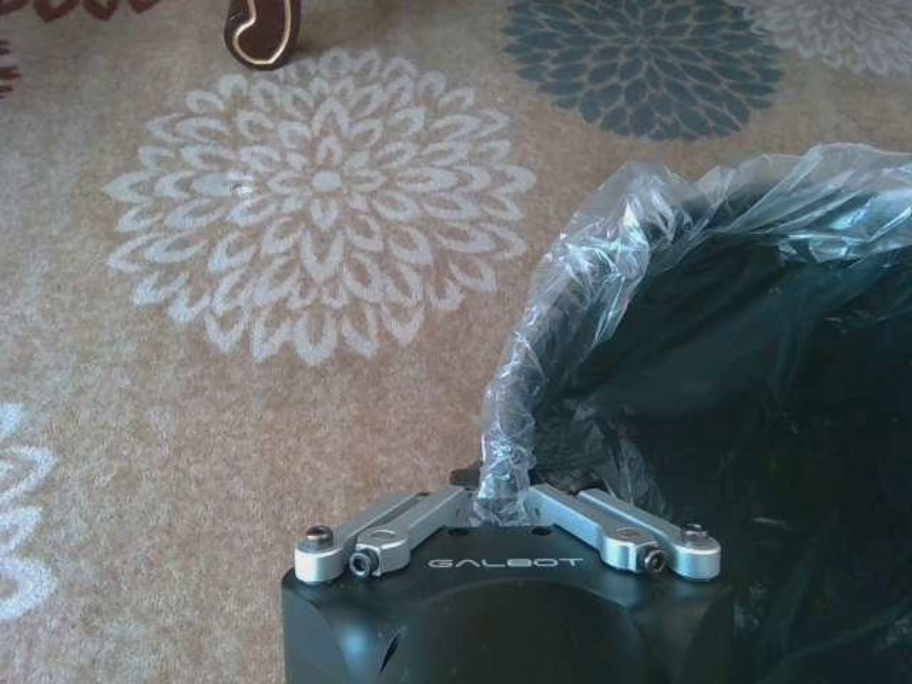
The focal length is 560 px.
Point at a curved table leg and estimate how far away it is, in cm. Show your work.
Location: (261, 27)
Endpoints: (224, 34), (298, 34)
Apparent size = 298 − 224 = 74 px
Real size ≈ 8.6 cm
Depth = focal length × real size ÷ apparent size = 560 × 8.6 ÷ 74 = 65.1 cm
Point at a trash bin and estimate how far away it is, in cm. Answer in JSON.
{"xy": [707, 362], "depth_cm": 21.8}
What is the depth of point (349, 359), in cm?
51.3
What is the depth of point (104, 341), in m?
0.508
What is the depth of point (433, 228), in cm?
58.9
